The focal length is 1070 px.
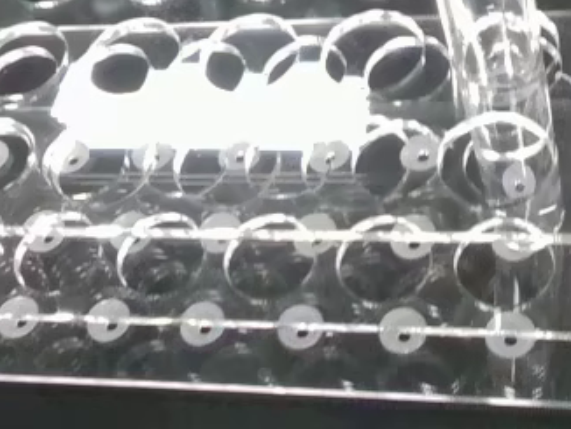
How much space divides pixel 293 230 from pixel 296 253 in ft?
0.052

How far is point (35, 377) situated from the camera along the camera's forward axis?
25.5 cm

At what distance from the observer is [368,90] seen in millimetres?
213

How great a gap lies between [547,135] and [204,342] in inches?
3.81

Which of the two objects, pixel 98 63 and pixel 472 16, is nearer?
pixel 472 16

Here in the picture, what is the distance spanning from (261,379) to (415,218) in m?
0.057

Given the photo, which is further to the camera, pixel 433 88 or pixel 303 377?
pixel 303 377

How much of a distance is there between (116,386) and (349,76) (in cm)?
9.3

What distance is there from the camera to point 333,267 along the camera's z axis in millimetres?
229

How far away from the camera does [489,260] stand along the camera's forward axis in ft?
0.723

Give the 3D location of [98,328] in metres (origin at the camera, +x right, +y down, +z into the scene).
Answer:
(-0.045, 0.027, 0.257)

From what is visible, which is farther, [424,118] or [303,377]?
[303,377]

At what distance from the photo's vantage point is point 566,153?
8.08 inches

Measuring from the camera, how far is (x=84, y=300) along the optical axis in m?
0.235

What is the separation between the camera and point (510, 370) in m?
0.231

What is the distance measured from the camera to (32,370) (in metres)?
0.257

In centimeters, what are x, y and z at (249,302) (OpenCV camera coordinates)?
(-0.8, 1.9, 22.6)

